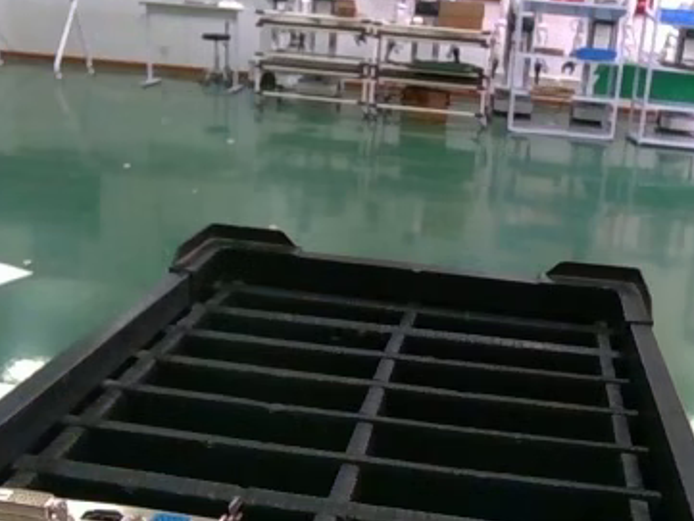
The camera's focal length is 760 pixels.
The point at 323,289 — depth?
Approximately 1.9 ft.
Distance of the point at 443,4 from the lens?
The point at 443,4 sits about 19.2 ft away.
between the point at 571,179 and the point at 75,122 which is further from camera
The point at 75,122 is further.
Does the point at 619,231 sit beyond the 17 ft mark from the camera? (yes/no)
no
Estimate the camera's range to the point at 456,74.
It's roughly 19.4 ft from the lens.
